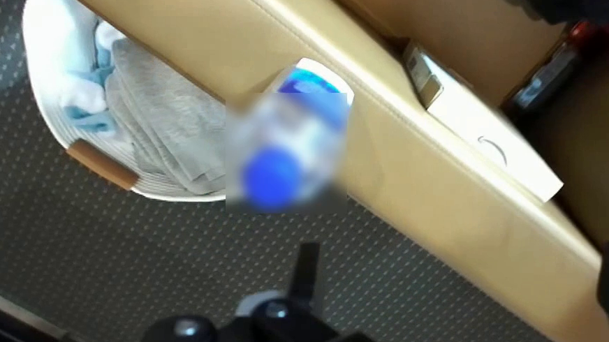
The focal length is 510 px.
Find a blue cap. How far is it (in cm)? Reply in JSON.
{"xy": [271, 174], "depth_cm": 27.6}
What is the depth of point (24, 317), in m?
1.187
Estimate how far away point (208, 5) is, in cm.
39.6
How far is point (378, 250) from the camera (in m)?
1.089
